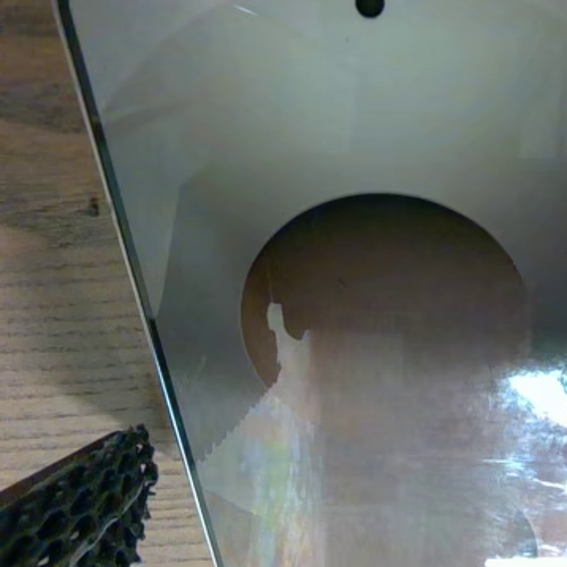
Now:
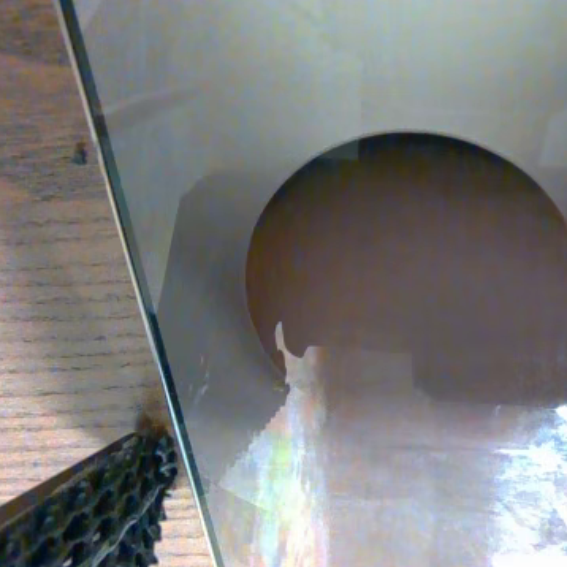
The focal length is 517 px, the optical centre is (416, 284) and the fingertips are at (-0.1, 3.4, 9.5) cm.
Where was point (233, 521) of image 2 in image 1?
[230, 527]
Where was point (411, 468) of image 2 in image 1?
[393, 475]
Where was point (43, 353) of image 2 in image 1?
[59, 380]
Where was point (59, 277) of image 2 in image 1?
[74, 313]
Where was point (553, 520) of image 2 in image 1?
[518, 520]
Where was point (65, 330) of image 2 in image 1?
[79, 359]
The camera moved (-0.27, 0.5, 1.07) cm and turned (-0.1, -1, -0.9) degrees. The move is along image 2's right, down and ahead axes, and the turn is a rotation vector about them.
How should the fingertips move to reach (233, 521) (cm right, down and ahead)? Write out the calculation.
Same point in image 1: (230, 527)
Lens distortion: small
Corrected for the turn = (230, 527) rotated by (0.1, 1, 0.9) degrees = (237, 522)
Shift in x = 237 - 233 = 4 px, too small to triangulate
Depth by eye ≈ 9.4 cm
Right of the camera = (x - centre x) · depth / focal length = (233 - 416) · 9.4 / 517 = -3.3 cm
Down from the camera = (y - centre y) · depth / focal length = (521 - 284) · 9.4 / 517 = 4.3 cm
From the fingertips = (right, down, depth) - fingertips = (-3.3, 4.3, 9.4) - (-0.1, 3.4, 9.5) = (-3.2, 0.9, -0.1) cm
Is that point where the fingertips would close? maybe
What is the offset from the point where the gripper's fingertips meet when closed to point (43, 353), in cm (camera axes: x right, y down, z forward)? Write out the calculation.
Same point in image 1: (59, 380)
Lens distortion: small
Corrected for the turn = (59, 380) rotated by (0.1, 1, 0.9) degrees = (71, 372)
Shift in x = 71 - 43 = 28 px
Pixels from centre = 71 - 416 = -345 px
Depth = (focal length · move right - pixels from centre · move ahead) / shift = (517 · (-0.27) - (-345) · 1.07) / 28 = (-139.59 - (-369.15)) / 28 = 229.56 / 28 = 8.2 cm
Right of the camera = (x - centre x) · depth / focal length = (43 - 416) · 8.2 / 517 = -5.9 cm
Down from the camera = (y - centre y) · depth / focal length = (353 - 284) · 8.2 / 517 = 1.1 cm
From the fingertips = (right, down, depth) - fingertips = (-5.9, 1.1, 8.2) - (-0.1, 3.4, 9.5) = (-5.8, -2.3, -1.3) cm
Is that point where the fingertips would close? no
